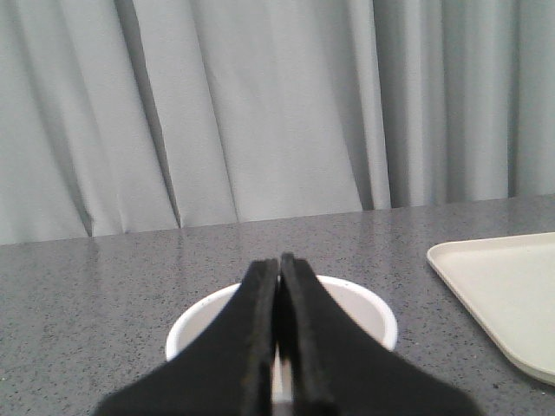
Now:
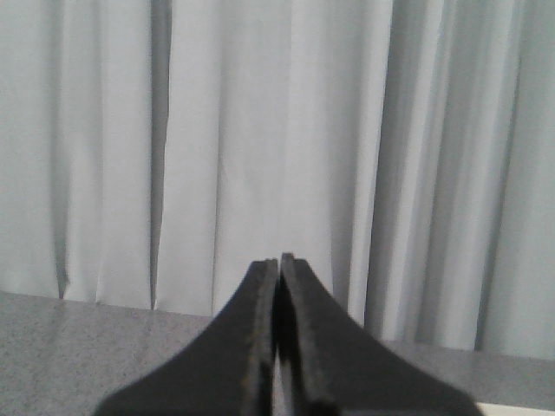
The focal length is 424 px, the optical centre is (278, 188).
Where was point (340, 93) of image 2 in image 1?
out of view
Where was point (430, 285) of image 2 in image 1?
[453, 144]
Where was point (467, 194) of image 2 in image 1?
[479, 35]
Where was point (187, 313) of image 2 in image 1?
[214, 224]
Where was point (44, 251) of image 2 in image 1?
[60, 196]
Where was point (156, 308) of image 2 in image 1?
[183, 226]
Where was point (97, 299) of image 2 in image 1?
[124, 229]
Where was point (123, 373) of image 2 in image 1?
[162, 284]
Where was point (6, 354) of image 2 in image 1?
[46, 291]
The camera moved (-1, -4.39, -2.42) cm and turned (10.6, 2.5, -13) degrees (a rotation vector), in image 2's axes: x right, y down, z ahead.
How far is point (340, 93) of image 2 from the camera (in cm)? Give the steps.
Same point in image 1: out of view, so can't triangulate
Depth by eye ≈ 66.4 cm
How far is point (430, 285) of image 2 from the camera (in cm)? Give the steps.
Same point in image 1: (453, 144)
Lens distortion: small
With the camera's turn undone = (453, 144) rotated by (-10.6, -2.5, 13) degrees = (429, 260)
Disparity in y = 260 - 285 = -25 px
Pixels from centre = 260 - 188 = 72 px
Depth = (focal length · move down - pixels from centre · move ahead) / disparity = (424 · (-4.39) - 72 · (-2.42)) / (-25) = (-1861.36 - (-174.24)) / (-25) = -1687.12 / (-25) = 67.5 cm
